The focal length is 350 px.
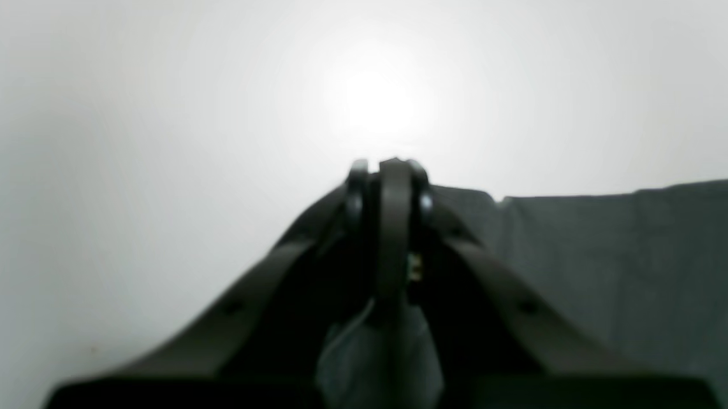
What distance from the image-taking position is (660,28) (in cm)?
17.6

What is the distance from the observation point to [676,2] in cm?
17.6

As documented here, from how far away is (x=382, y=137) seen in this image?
170 mm

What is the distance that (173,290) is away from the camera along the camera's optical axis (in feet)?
0.550

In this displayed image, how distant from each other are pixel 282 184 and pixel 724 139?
236 millimetres

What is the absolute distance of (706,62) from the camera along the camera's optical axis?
0.176 metres

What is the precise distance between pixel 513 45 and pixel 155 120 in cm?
18.0

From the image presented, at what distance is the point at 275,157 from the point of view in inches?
6.68

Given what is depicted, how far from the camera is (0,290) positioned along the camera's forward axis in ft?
0.536

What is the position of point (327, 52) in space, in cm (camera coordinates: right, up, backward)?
(-1.7, 7.4, -17.0)

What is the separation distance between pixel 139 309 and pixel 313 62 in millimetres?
143

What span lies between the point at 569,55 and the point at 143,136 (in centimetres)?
21.6

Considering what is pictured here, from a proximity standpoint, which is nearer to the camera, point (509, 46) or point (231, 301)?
point (231, 301)

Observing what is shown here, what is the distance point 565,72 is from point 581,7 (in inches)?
1.45

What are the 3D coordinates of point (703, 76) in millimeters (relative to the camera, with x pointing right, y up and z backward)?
(185, 70, -175)

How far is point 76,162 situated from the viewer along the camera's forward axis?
0.541ft

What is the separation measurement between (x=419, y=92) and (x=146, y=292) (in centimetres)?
16.2

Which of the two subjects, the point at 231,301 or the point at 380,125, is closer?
the point at 231,301

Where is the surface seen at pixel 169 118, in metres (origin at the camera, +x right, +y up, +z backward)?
(-0.091, 0.040, -0.167)

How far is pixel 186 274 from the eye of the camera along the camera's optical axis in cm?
16.8
